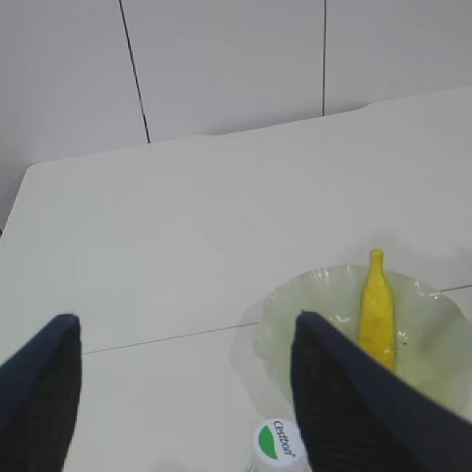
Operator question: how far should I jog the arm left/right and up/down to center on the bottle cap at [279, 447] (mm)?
That's 57 mm to the right and 152 mm down.
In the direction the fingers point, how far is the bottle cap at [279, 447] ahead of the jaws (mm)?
Approx. 116 mm.
